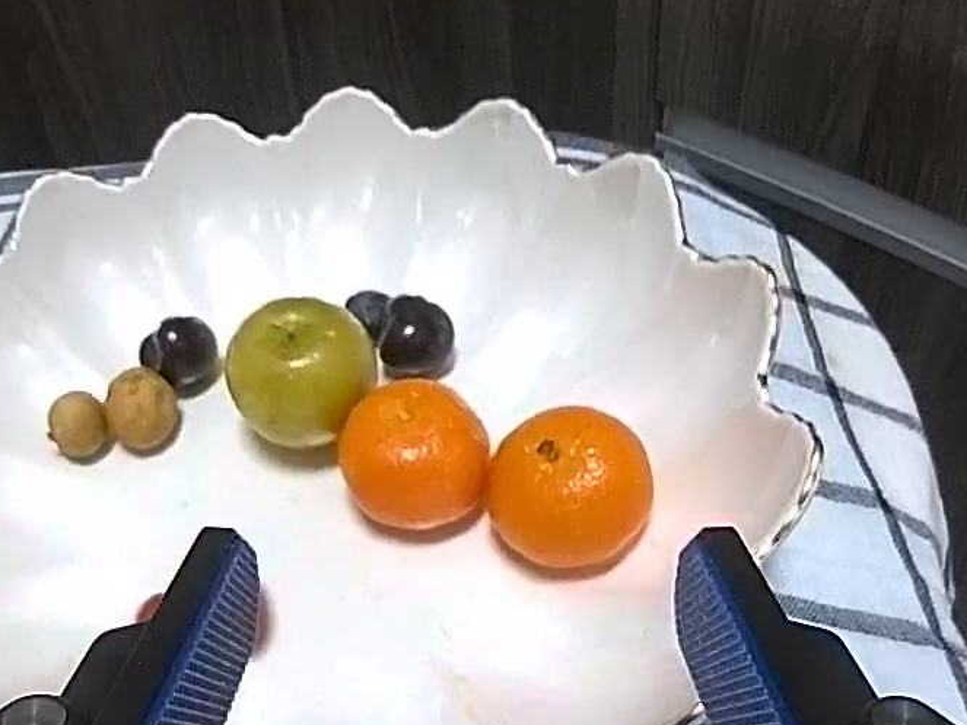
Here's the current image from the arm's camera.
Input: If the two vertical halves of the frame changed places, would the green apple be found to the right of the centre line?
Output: Yes.
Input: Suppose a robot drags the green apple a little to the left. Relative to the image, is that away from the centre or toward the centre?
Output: Away from the centre.
